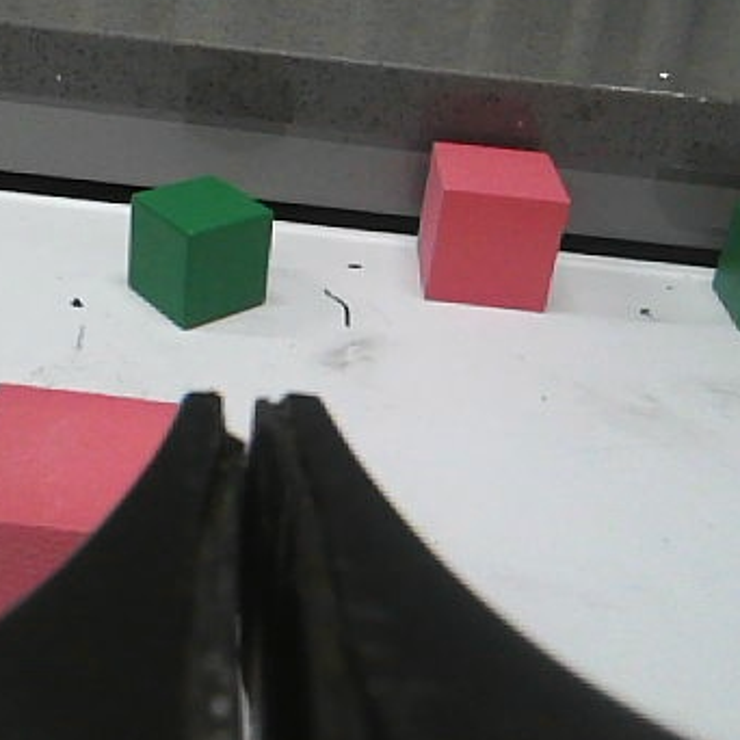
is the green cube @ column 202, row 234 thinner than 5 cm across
No.
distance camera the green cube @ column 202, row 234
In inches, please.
18.3 in.
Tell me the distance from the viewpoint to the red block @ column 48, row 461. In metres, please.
0.299 m.
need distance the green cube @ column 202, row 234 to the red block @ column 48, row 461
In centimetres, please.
18.0 cm.
